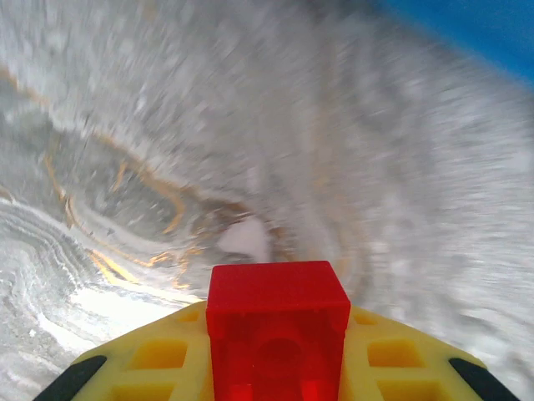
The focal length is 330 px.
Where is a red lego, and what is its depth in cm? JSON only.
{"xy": [277, 317], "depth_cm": 6.7}
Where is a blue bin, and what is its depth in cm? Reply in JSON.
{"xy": [482, 21], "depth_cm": 12.6}
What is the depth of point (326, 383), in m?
0.07
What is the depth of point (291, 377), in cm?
7.1
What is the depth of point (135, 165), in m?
0.12
